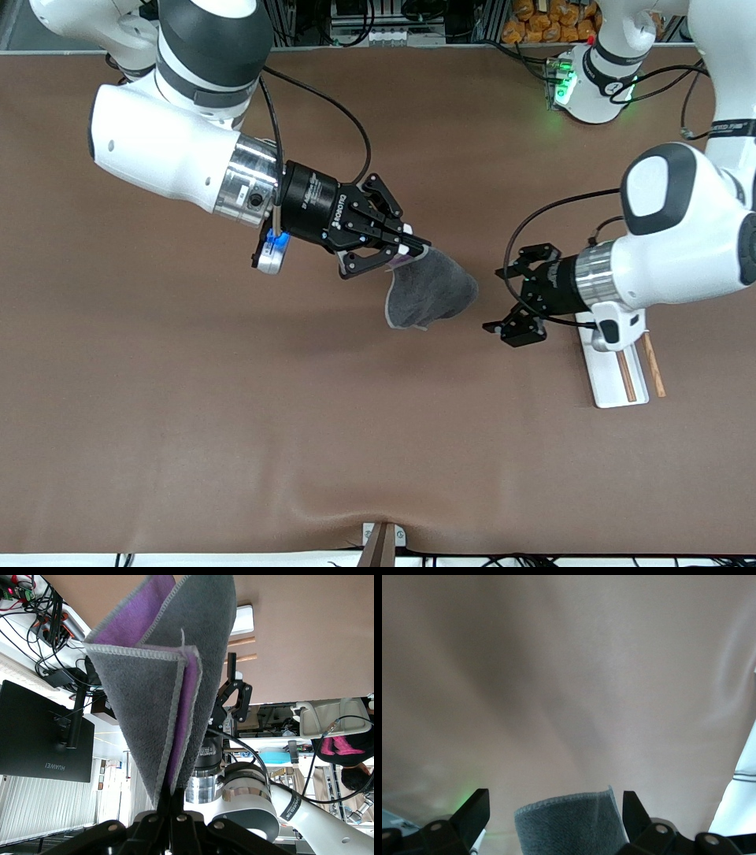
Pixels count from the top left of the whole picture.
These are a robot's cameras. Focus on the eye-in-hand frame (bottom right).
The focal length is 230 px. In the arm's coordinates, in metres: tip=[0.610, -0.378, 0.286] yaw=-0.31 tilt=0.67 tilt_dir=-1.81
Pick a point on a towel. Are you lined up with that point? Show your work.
Towel: pixel (569, 822)
Where the gripper would land if it went straight down: (551, 637)
Error right in the image ≈ 0.008 m
Error up in the image ≈ -0.018 m
Image right, in the arm's axes = (cos(yaw), sin(yaw)) = (cos(-0.31), sin(-0.31)) = (0.952, -0.305)
Image up, in the arm's axes = (-sin(yaw), cos(yaw)) = (0.305, 0.952)
Move = error right × image right + error up × image up = 0.008 × (0.952, -0.305) + (-0.018) × (0.305, 0.952) = (0.002, -0.020) m
Goal = tip + move = (0.610, -0.378) + (0.002, -0.020) = (0.612, -0.398) m
Length of the move = √(0.002² + (-0.020)²) = 0.02010 m
Lined up (within 0.02 m)? 0.02010 ≥ 0.02, so no
